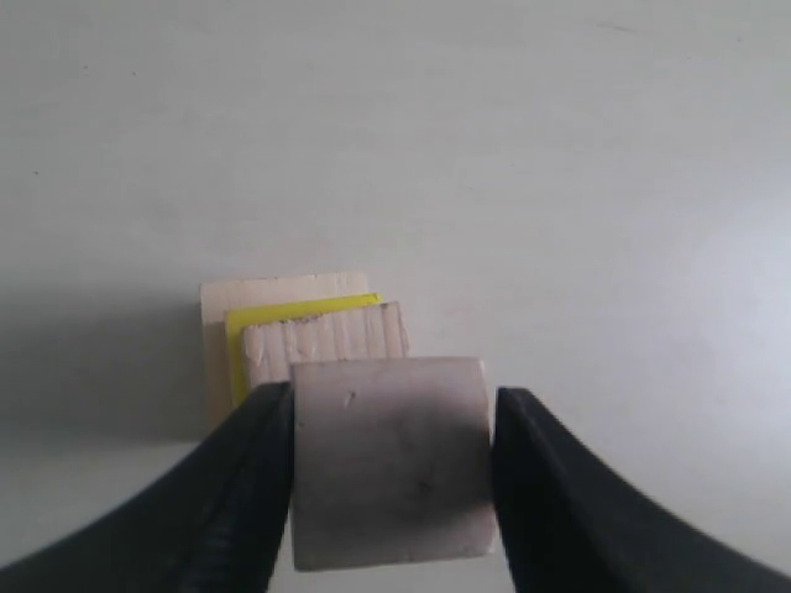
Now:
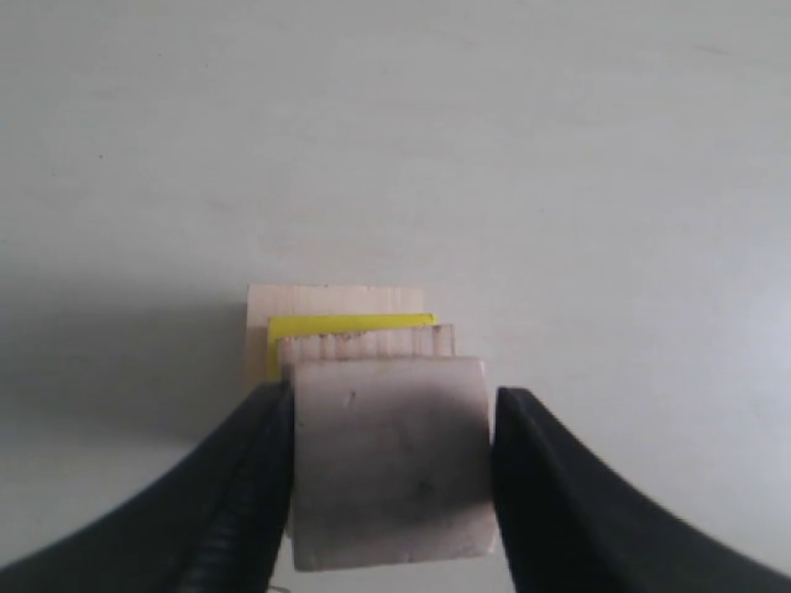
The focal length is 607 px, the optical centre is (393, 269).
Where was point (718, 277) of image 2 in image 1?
[629, 235]
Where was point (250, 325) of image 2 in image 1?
[205, 322]
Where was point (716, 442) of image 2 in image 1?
[639, 383]
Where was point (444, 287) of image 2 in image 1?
[385, 268]
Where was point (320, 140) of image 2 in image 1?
[253, 139]
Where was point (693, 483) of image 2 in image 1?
[622, 422]
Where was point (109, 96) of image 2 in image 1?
[37, 112]
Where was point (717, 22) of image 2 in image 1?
[611, 2]
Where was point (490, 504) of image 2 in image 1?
on the gripper
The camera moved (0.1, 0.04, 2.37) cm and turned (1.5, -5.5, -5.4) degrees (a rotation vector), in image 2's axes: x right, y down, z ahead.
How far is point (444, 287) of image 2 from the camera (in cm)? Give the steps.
Match in image 1: (385, 268)
Lens distortion: small
With the camera's turn undone = (385, 268) rotated by (-1.5, 5.5, 5.4) degrees = (443, 286)
Shift in x = 443 − 444 = -1 px, too small to triangulate
Depth by eye ≈ 37.1 cm
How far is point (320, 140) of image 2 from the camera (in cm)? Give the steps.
Match in image 1: (253, 139)
Lens distortion: small
With the camera's turn undone = (253, 139) rotated by (-1.5, 5.5, 5.4) degrees = (325, 148)
Shift in y = 148 − 140 = 8 px, too small to triangulate
Depth by eye ≈ 37.2 cm
